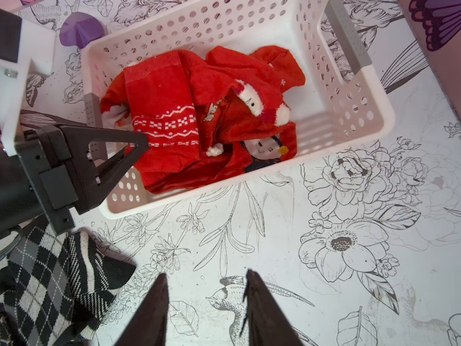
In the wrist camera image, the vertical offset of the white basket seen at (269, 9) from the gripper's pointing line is 13.0 cm up.
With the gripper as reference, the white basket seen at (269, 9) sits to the right.
